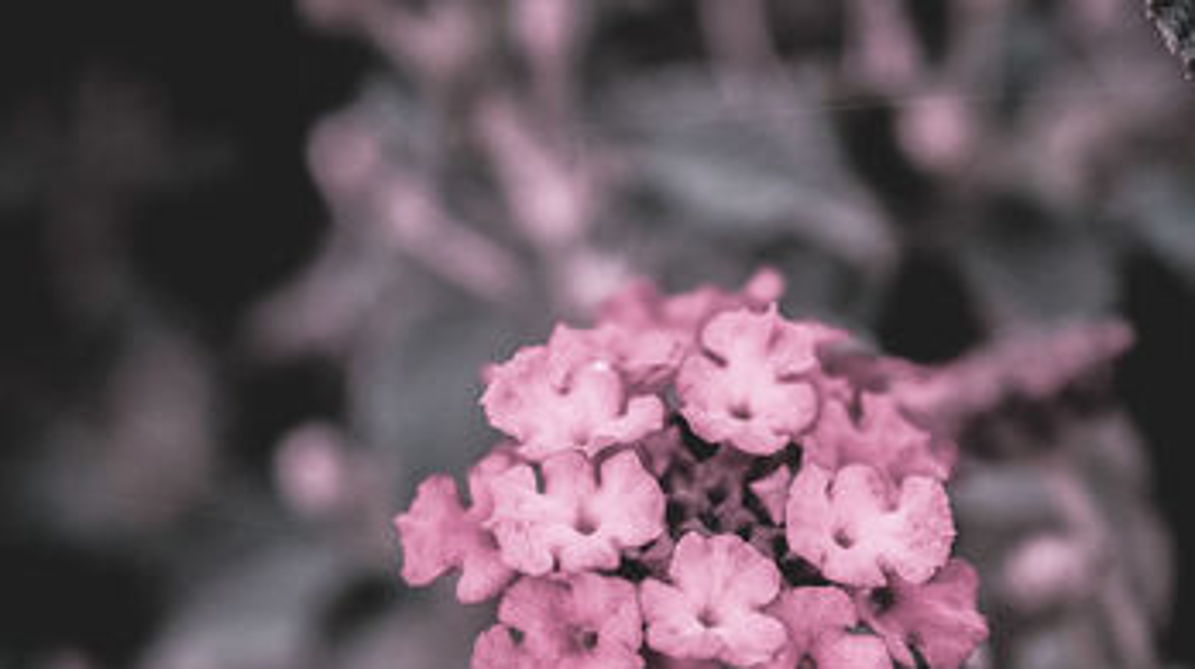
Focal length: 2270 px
- the pink flower at (702, 533) distance to camera (cm): 13.1
